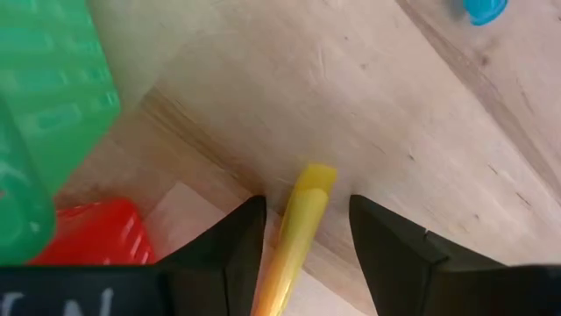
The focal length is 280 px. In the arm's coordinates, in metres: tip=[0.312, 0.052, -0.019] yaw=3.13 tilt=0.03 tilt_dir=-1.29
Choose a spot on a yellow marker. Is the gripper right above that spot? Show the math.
Yellow marker: at (299, 223)
Going straight down, the gripper lands at: (309, 210)
Offset right in the image ≈ -0.004 m
Offset up in the image ≈ -0.002 m
Image right, in the arm's axes = (cos(yaw), sin(yaw)) = (cos(3.13), sin(3.13)) = (-1.000, 0.012)
Image up, in the arm's axes = (-sin(yaw), cos(yaw)) = (-0.012, -1.000)
Move = offset right × image right + offset up × image up = -0.004 × (-1.000, 0.012) + (-0.002) × (-0.012, -1.000) = (0.004, 0.002) m
Goal = tip + move = (0.312, 0.052) + (0.004, 0.002) = (0.316, 0.054) m
Distance to move = √(0.004² + 0.002²) = 0.004 m
Lined up (within 0.02 m)? 0.004 < 0.02, so yes
